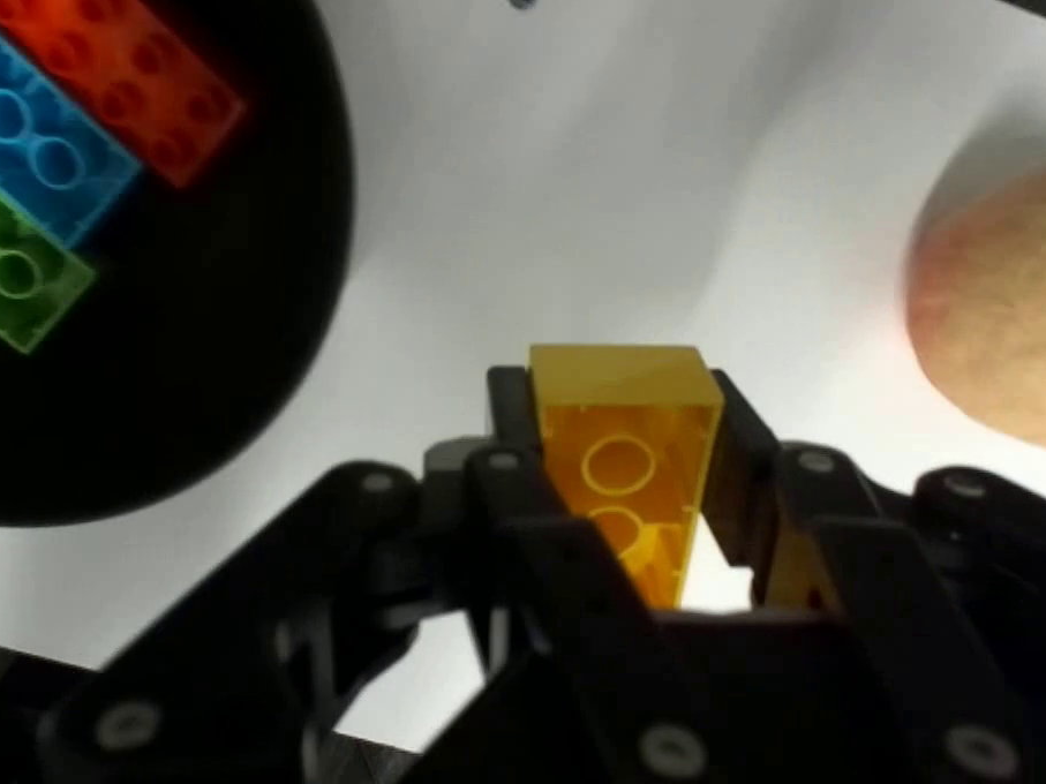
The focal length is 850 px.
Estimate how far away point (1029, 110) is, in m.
0.238
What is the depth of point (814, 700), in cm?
8.3
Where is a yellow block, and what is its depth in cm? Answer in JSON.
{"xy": [627, 399], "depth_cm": 14.1}
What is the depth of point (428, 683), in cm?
30.6
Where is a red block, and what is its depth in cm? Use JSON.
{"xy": [78, 21], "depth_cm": 20.2}
